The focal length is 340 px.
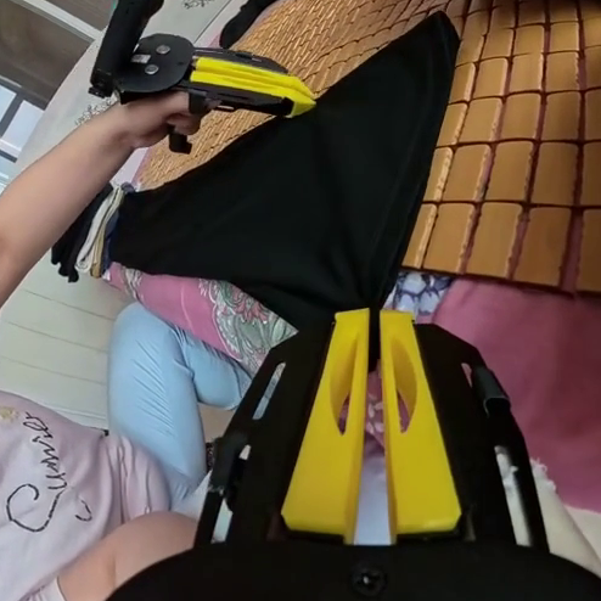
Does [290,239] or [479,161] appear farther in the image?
[290,239]

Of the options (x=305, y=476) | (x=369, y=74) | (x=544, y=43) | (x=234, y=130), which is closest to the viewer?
(x=305, y=476)

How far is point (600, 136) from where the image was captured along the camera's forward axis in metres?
0.12

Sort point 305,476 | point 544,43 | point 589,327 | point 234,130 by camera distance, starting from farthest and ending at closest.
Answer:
1. point 234,130
2. point 544,43
3. point 589,327
4. point 305,476

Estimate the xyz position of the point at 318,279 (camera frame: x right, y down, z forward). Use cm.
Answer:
(1.1, -1.4, 22.0)

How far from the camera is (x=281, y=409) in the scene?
0.08m

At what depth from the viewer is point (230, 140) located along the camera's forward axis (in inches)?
21.59

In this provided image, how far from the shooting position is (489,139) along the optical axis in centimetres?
16.7

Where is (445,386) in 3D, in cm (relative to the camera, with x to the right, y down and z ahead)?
(3.6, 2.2, 7.9)

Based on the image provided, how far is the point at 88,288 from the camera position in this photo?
1.60 meters

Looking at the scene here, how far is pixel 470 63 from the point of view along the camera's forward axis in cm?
19.8

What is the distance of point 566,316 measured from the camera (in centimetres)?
11.4

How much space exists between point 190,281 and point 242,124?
0.28m

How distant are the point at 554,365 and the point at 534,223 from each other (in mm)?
69

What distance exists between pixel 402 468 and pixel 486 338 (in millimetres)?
103

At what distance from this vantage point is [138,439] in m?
0.62

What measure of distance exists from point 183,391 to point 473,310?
70.6cm

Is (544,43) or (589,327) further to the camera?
(544,43)

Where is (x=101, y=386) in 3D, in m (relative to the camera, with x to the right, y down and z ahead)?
(-1.106, 0.445, 1.708)

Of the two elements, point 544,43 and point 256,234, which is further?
point 256,234

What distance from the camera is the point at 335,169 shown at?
251mm

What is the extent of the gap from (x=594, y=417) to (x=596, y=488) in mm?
37

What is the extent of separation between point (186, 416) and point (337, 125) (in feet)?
2.13
